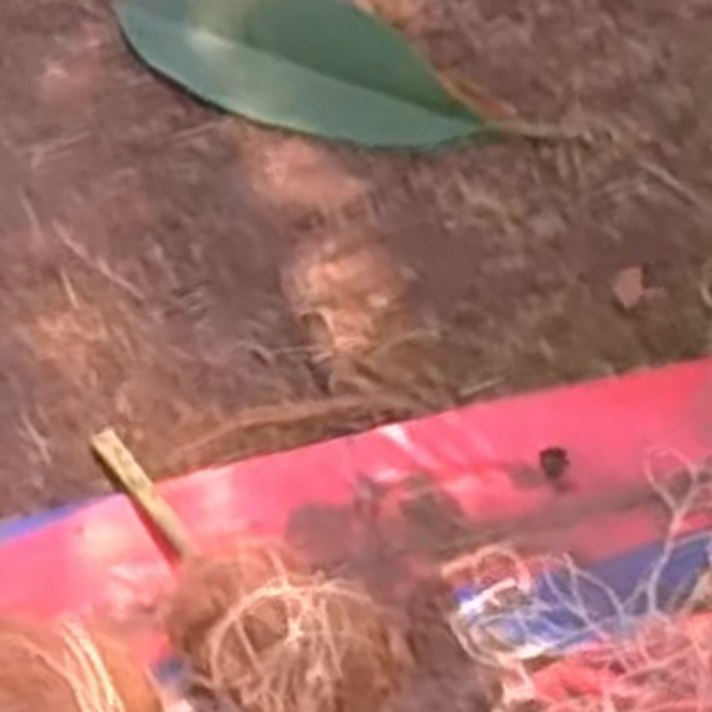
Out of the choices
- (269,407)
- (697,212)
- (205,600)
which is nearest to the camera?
(205,600)

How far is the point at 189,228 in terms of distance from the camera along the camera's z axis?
3.483 ft

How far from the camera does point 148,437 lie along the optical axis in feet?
3.057

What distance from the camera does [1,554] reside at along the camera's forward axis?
0.871 metres

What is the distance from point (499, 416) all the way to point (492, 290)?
0.109 metres

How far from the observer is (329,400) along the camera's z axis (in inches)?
37.20

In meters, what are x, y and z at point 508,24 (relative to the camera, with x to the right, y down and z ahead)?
(0.111, -0.241, 1.187)

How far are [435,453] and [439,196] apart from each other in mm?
222

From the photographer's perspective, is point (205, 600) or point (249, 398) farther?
point (249, 398)

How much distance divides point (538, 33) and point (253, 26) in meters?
0.204

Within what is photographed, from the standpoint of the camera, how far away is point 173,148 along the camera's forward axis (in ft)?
3.631

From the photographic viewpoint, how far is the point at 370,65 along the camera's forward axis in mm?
1117

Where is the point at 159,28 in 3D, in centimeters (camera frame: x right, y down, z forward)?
(-14.3, -23.8, 118.5)

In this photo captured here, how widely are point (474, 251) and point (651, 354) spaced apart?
0.137m

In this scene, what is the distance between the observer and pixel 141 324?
1.004 m

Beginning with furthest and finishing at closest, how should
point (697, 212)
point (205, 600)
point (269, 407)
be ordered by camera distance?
point (697, 212) → point (269, 407) → point (205, 600)

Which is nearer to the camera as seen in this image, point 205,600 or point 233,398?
point 205,600

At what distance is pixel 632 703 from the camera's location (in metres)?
0.789

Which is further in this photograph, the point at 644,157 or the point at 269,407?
the point at 644,157

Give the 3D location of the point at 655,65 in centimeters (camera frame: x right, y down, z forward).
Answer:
(20.9, -20.3, 114.2)

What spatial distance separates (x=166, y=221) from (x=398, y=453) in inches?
10.15

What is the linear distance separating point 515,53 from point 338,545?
0.440 metres

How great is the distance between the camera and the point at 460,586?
0.862 meters
